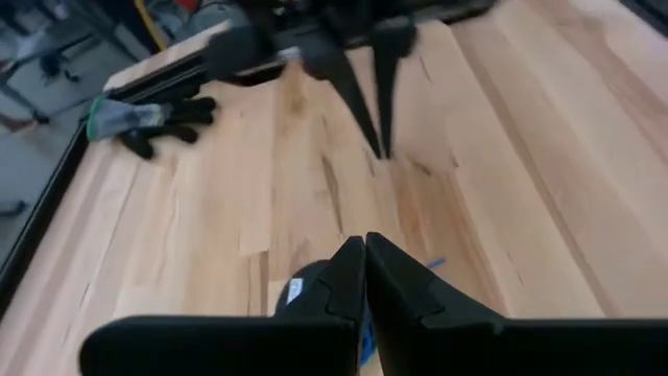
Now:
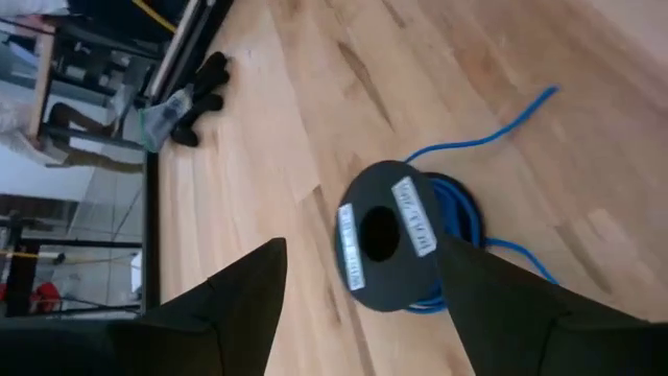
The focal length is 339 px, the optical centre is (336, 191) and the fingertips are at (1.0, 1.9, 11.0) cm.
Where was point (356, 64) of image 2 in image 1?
[331, 179]
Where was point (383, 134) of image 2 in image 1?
[334, 238]
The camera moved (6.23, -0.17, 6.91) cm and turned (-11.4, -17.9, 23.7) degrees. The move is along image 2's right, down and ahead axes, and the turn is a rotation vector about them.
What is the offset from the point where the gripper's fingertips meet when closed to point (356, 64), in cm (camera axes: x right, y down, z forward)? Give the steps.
Same point in image 1: (331, 179)
Lens distortion: small
With the camera's turn undone = (331, 179) rotated by (11.4, 17.9, -23.7) degrees = (419, 90)
Shift in x = 419 - 356 = 63 px
Pixels from centre = 419 - 336 = 83 px
Depth = (focal length * move right - pixels from centre * move ahead) / shift = (339 * 6.23 - 83 * 6.91) / 63 = (2111.97 - 573.53) / 63 = 1538.44 / 63 = 24.4 cm
Right of the camera = (x - centre x) * depth / focal length = (356 - 336) * 24.4 / 339 = 1.4 cm
Down from the camera = (y - centre y) * depth / focal length = (64 - 191) * 24.4 / 339 = -9.1 cm
Offset = (right, down, depth) - fingertips = (1.4, -9.1, 24.4) - (1.0, 1.9, 11.0) = (0.4, -11.0, 13.4) cm
Between the fingers? no
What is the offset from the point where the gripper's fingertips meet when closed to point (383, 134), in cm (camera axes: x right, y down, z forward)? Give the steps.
Same point in image 1: (334, 238)
Lens distortion: small
With the camera's turn undone = (334, 238) rotated by (11.4, 17.9, -23.7) degrees = (446, 146)
Shift in x = 446 - 383 = 63 px
Pixels from centre = 446 - 336 = 110 px
Depth = (focal length * move right - pixels from centre * move ahead) / shift = (339 * 6.23 - 110 * 6.91) / 63 = (2111.97 - 760.1) / 63 = 1351.87 / 63 = 21.5 cm
Right of the camera = (x - centre x) * depth / focal length = (383 - 336) * 21.5 / 339 = 3.0 cm
Down from the camera = (y - centre y) * depth / focal length = (134 - 191) * 21.5 / 339 = -3.6 cm
Offset = (right, down, depth) - fingertips = (3.0, -3.6, 21.5) - (1.0, 1.9, 11.0) = (2.0, -5.5, 10.5) cm
Between the fingers? no
